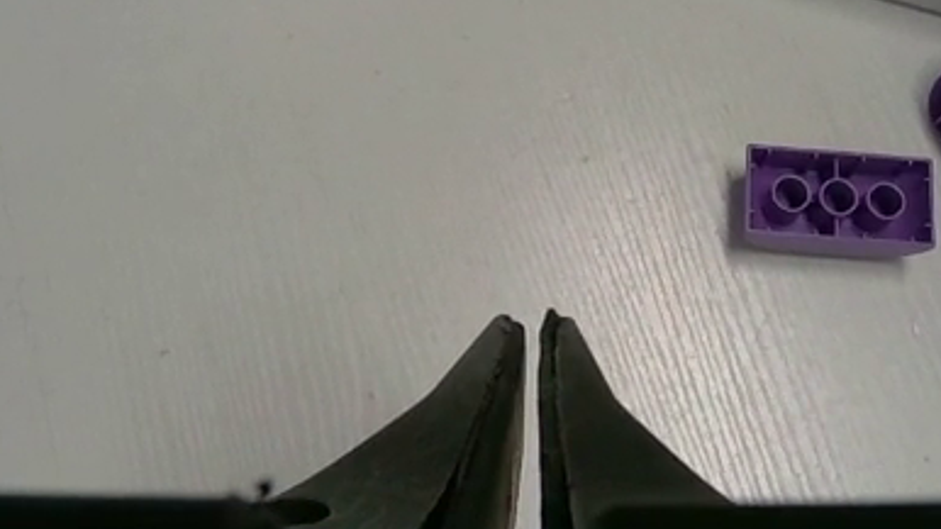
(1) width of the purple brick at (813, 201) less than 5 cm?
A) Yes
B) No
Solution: A)
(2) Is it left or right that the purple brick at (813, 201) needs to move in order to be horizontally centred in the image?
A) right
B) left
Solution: B)
